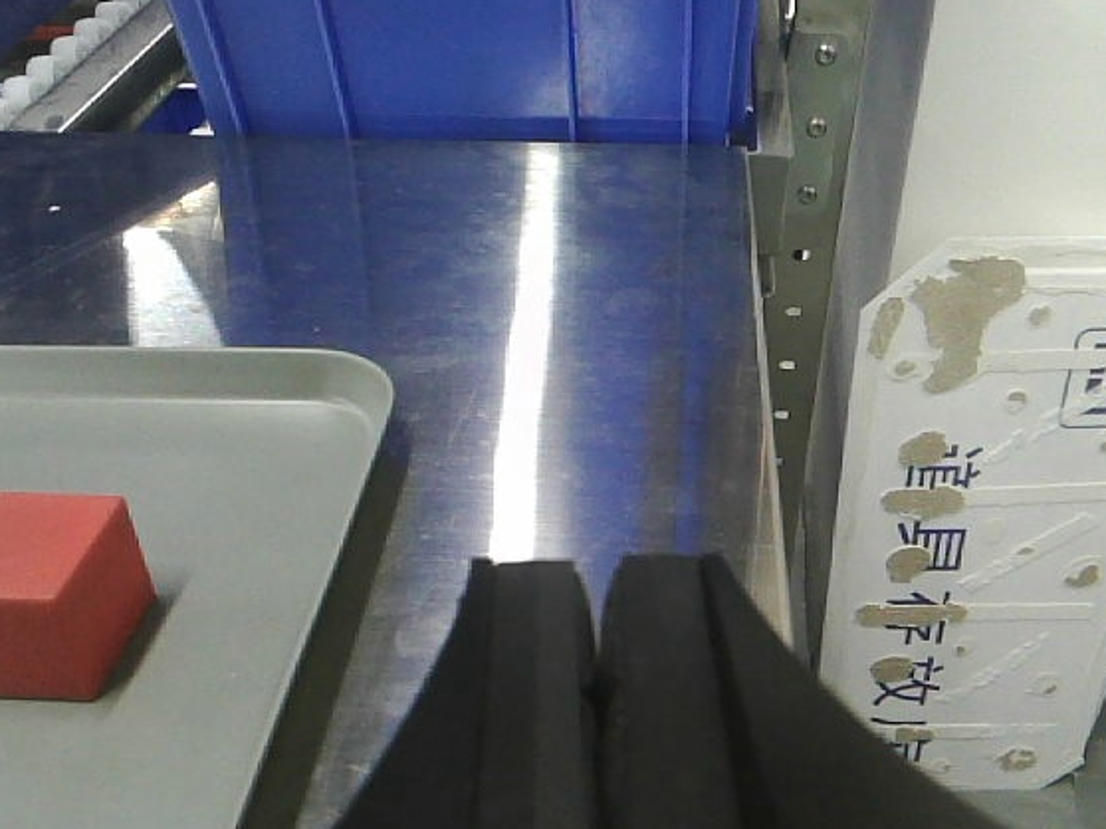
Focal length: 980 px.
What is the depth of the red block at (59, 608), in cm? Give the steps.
Real size ≈ 4.9 cm
Opposite edges: (59, 494), (59, 699)
Size in pixels = 699 - 494 = 205 px
Depth = focal length × real size / size in pixels = 980 × 4.9 / 205 = 23.4 cm
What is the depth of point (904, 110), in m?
0.785
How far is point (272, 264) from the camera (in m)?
0.450
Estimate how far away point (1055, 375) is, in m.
0.855
